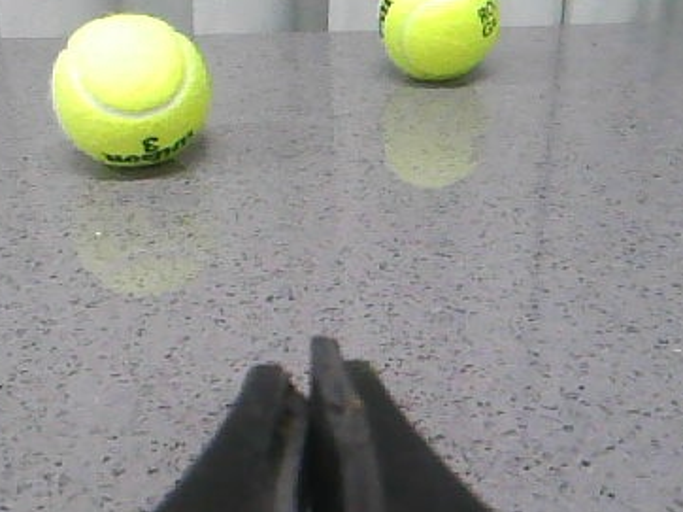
Operator: Depth reading at the speckled grey table at (642, 367)? Measure in cm. A rough figure will do. Format: JSON
Robot: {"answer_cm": 27}
Operator: the depth at the spot at (302, 488)? Measure in cm. A rough figure will do. Format: JSON
Robot: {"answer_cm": 10}
Operator: Need depth of the spot at (31, 337) from the camera. Measure in cm. A rough figure will do. Format: JSON
Robot: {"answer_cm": 29}
Operator: I'd like the distance from the camera to the spot at (306, 34). Measure in cm. A rough figure will do. Format: JSON
Robot: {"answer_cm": 63}
Operator: What's the depth to the spot at (57, 106)? Measure in cm. A rough figure will do. Format: JSON
Robot: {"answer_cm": 39}
Operator: Could you estimate how far the spot at (121, 409) is from the camera? Measure in cm. A rough figure will do. Format: JSON
Robot: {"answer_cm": 25}
Operator: In three-dimensional space, how far apart are the spot at (302, 488) and the speckled grey table at (642, 367)? Measure in cm. A rough figure will do. Format: JSON
Robot: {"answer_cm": 19}
